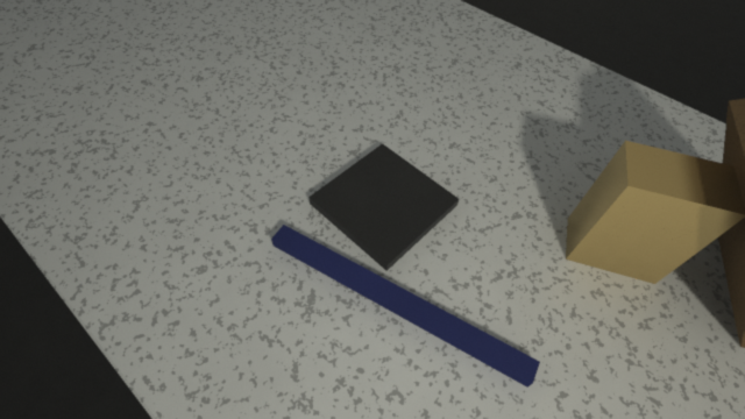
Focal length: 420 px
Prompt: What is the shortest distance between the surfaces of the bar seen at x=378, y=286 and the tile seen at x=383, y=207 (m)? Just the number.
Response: 0.011

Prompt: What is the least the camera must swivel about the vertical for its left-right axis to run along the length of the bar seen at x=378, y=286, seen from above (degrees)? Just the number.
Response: 30

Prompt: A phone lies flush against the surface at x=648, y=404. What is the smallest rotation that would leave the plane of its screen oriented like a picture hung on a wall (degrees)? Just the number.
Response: 90

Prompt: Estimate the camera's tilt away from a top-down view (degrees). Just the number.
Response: 36

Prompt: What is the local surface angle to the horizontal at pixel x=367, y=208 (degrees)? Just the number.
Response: 0

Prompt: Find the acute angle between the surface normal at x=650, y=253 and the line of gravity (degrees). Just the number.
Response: 90

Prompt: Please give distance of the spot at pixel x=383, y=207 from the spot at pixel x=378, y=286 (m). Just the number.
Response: 0.072

